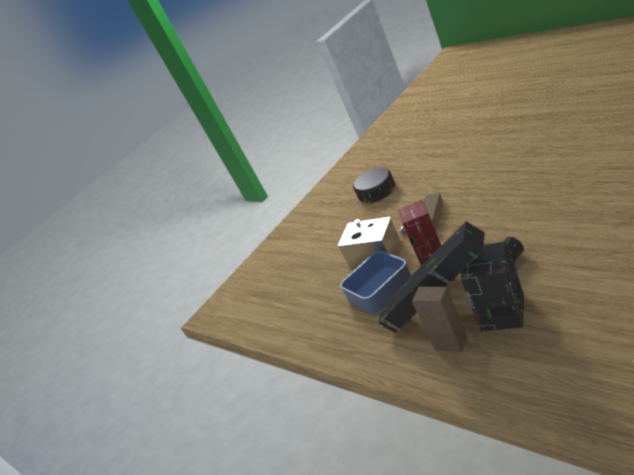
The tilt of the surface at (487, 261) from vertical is 90 degrees.
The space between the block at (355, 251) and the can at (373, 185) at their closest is 13.4 cm.
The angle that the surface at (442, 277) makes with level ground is 90 degrees.
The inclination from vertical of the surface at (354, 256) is 0 degrees.
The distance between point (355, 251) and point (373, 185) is 21.2 cm.
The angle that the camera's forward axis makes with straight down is 60 degrees.
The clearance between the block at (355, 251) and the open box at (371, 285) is 0.7 cm.
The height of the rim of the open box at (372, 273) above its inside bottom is 3.2 cm.
